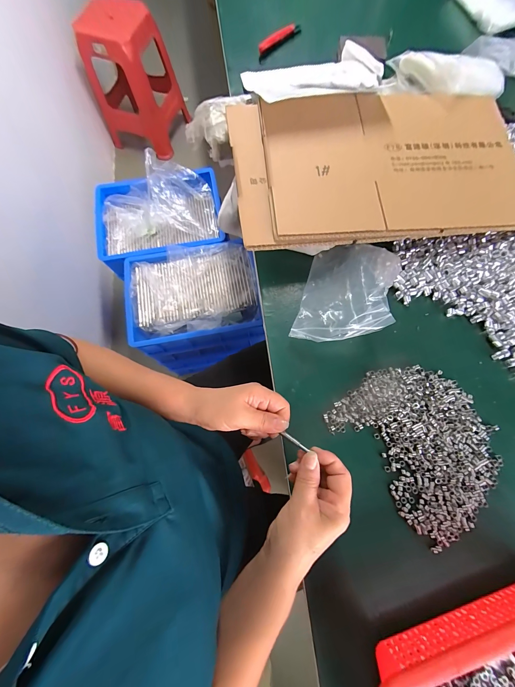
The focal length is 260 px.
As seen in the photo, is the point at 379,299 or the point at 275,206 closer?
the point at 379,299

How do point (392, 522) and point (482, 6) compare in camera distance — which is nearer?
point (392, 522)

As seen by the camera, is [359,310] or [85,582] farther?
[359,310]

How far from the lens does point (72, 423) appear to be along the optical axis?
186 millimetres

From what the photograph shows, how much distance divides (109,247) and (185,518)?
96.4cm

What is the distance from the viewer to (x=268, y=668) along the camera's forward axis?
0.74 metres

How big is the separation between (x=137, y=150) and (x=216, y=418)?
7.029 ft

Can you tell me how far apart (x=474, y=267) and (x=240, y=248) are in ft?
2.09

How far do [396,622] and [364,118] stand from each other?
719 millimetres

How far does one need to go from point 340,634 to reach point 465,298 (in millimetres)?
490

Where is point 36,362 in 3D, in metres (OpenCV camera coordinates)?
(-0.161, 0.016, 0.196)

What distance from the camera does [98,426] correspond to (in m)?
0.20

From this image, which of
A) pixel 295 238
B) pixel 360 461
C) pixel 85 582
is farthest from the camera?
pixel 295 238

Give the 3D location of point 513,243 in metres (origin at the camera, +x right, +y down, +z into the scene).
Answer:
(0.414, -0.156, 0.418)

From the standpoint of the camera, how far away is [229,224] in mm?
451

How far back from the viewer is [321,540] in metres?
0.23

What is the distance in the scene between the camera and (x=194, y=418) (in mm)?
317

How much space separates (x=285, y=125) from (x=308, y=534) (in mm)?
583

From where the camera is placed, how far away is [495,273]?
404 millimetres

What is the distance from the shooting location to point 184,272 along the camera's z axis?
0.88 metres

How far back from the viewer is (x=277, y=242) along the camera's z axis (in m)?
0.40

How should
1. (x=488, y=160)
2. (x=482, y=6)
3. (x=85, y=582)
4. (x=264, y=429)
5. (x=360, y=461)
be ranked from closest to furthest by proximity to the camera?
(x=85, y=582) → (x=264, y=429) → (x=360, y=461) → (x=488, y=160) → (x=482, y=6)

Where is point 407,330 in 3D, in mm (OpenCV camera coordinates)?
(239, -16, 405)
